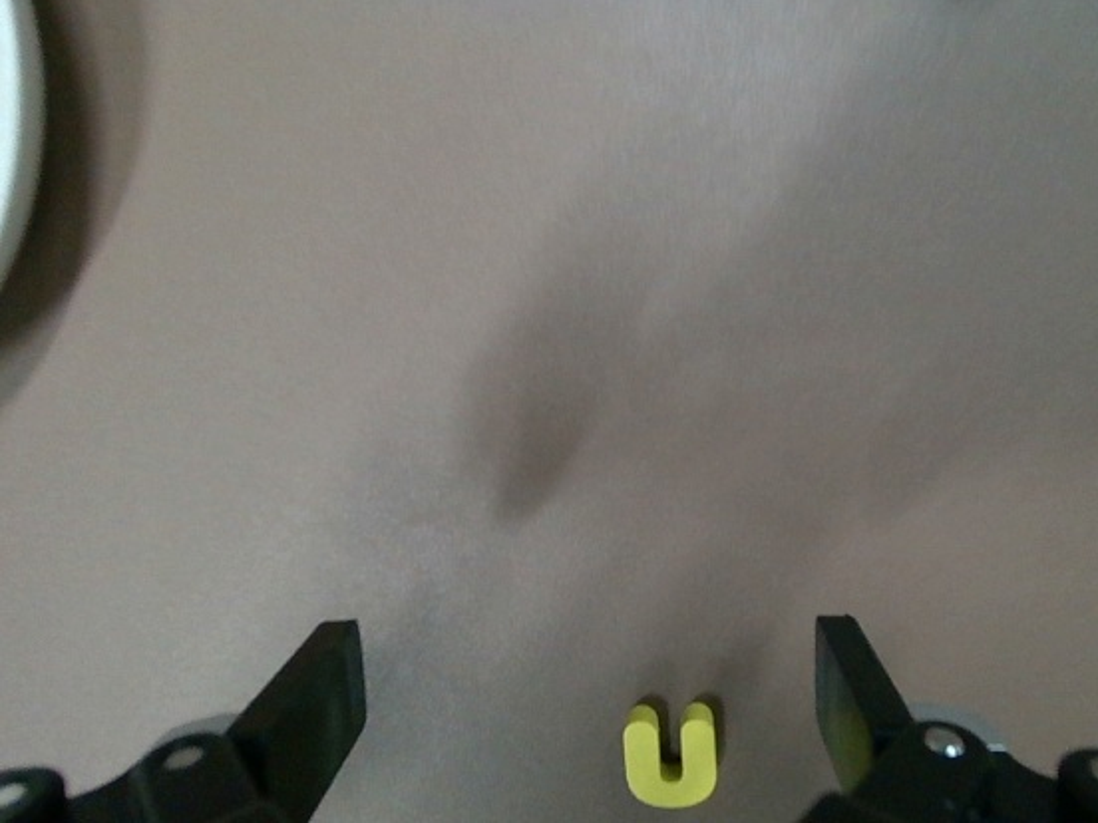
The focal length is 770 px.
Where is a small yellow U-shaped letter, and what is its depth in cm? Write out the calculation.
Position in the image: (661, 784)
Edge pixels: (626, 757), (717, 754)
Span in the image = √((717 − 626)² + (757 − 754)²) = 91 px
True span ≈ 2.3 cm
Distance = focal length × true span / span in the image = 770 × 2.3 / 91 = 19.5 cm
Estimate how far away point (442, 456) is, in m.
0.196
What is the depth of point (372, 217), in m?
0.191
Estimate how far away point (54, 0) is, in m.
0.189
